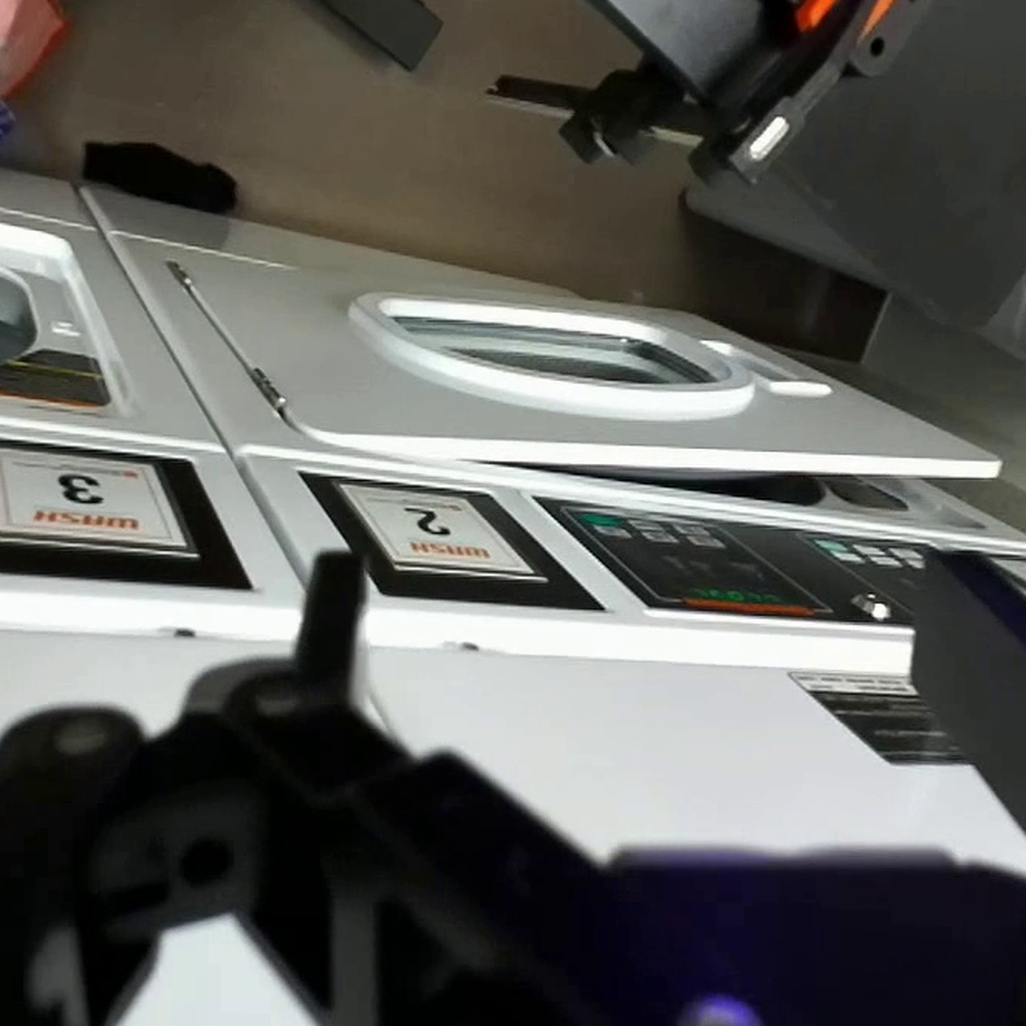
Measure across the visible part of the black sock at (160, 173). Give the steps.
True size ≈ 17.8 cm
Opposite edges: (84, 155), (237, 191)
Apparent size = √((237 − 84)² + (191 − 155)²) = 157 px
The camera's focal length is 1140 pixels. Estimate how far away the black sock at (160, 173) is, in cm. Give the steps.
Depth = focal length × true size / apparent size = 1140 × 17.8 / 157 = 129.2 cm
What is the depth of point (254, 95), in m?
1.350
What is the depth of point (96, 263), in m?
0.959
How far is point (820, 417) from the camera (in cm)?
96.7
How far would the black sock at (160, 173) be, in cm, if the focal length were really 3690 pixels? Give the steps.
Depth = focal length × true size / apparent size = 3690 × 17.8 / 157 = 418.4 cm
